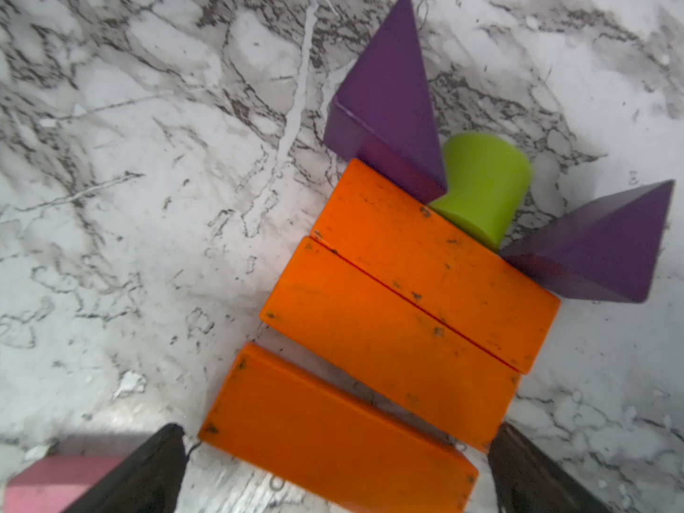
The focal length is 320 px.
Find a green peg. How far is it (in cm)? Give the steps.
Position in the image: (482, 188)
Edges: (457, 225), (501, 138)
Size in pixels = √((501 - 457)² + (225 - 138)²) = 97 px
Physical size ≈ 3.2 cm
Distance from the camera = focal length · physical size / size in pixels = 320 · 3.2 / 97 = 10.6 cm
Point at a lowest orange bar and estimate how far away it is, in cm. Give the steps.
Position in the image: (334, 447)
Edges: (220, 389), (465, 506)
Size in pixels = √((465 - 220)² + (506 - 389)²) = 272 px
Physical size ≈ 8.8 cm
Distance from the camera = focal length · physical size / size in pixels = 320 · 8.8 / 272 = 10.4 cm
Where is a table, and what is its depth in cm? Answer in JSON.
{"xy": [46, 188], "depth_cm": 10.4}
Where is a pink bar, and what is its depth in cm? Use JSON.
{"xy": [46, 496], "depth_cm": 8.9}
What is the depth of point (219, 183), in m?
0.112
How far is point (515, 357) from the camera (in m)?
0.111
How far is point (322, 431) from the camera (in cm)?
10.0
